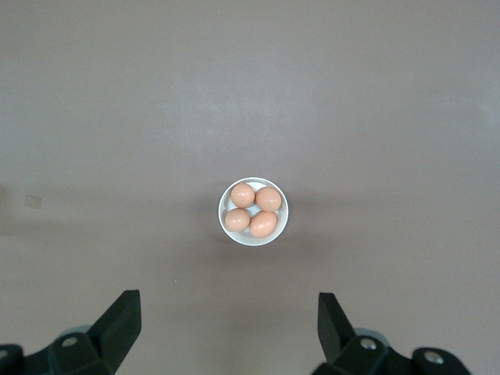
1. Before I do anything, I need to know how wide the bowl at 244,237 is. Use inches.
About 4.7 in across.
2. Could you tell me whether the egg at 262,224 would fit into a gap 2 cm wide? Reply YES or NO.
NO
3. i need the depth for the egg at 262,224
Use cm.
About 51.7 cm from the camera.
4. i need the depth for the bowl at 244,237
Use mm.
Its depth is about 532 mm.
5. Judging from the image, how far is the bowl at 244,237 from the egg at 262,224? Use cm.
Around 4.3 cm.
